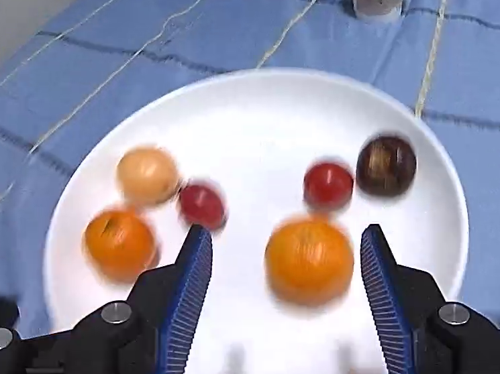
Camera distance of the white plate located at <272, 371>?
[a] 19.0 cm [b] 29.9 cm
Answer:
[a] 19.0 cm
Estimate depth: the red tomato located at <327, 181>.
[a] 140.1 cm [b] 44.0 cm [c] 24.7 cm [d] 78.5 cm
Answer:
[c] 24.7 cm
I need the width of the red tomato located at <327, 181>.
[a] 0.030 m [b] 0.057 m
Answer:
[a] 0.030 m
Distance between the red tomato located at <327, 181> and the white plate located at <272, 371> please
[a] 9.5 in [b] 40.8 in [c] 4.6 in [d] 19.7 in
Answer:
[c] 4.6 in
